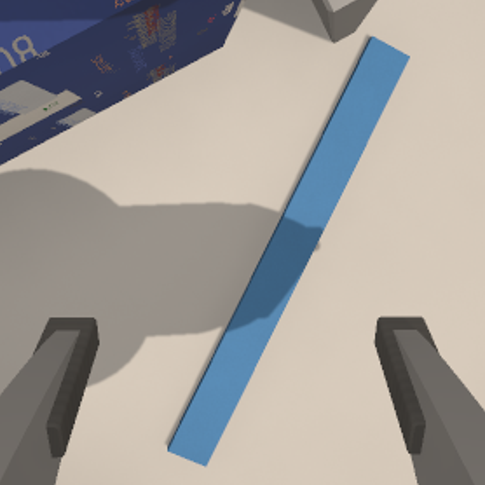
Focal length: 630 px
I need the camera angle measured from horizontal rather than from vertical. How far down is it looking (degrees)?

79 deg

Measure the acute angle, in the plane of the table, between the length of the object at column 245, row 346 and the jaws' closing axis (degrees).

64 deg

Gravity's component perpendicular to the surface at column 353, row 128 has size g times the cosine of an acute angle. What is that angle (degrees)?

0 deg

